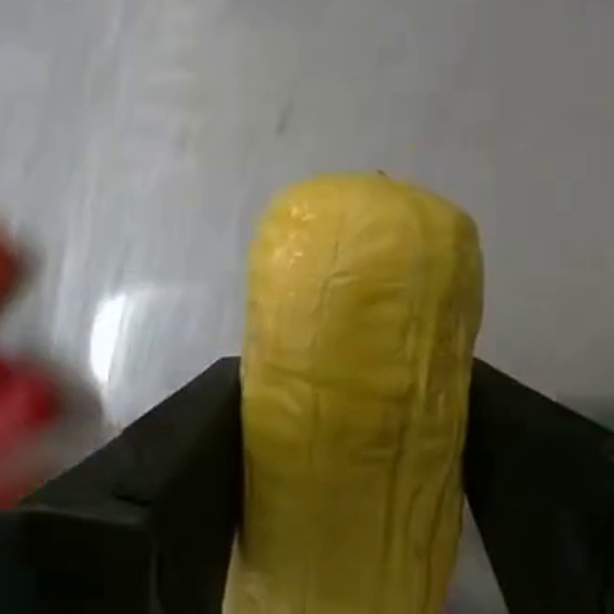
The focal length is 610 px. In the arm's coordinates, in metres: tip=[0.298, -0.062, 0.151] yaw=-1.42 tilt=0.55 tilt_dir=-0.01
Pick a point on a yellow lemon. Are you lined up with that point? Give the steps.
Yellow lemon: pixel (353, 381)
Where the gripper would land: (349, 389)
Gap right in the image ~ -0.005 m
Gap up in the image ~ 0.000 m
Image right, in the arm's axes = (cos(yaw), sin(yaw)) = (cos(-1.42), sin(-1.42)) = (0.150, -0.989)
Image up, in the arm's axes = (-sin(yaw), cos(yaw)) = (0.989, 0.150)
Move = gap right * image right + gap up * image up = -0.005 * (0.150, -0.989) + 0.000 * (0.989, 0.150) = (-0.001, 0.005) m
Goal = tip + move = (0.298, -0.062) + (-0.001, 0.005) = (0.297, -0.057) m
Length of the move = sqrt((-0.001)**2 + 0.005**2) = 0.005 m
Lined up (within 0.02 m)? 0.005 < 0.02, so yes
